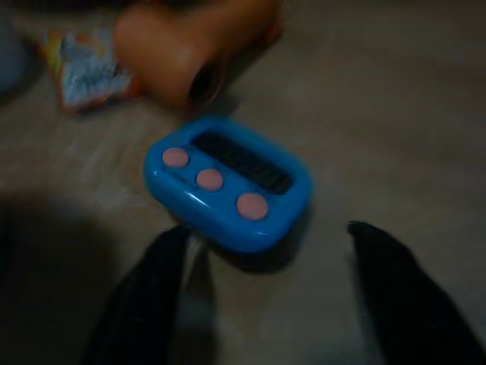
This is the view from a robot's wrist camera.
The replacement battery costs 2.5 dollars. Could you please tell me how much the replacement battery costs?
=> The replacement battery costs 2.5 dollars.
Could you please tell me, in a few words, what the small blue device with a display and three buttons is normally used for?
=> Timing or counting down
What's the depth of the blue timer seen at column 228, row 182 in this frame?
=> 4.6 in
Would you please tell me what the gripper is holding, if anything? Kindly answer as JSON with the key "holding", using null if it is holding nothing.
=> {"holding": null}
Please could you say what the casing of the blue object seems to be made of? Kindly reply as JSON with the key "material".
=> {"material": "plastic"}
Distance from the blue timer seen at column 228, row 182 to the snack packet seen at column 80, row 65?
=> 4.7 in
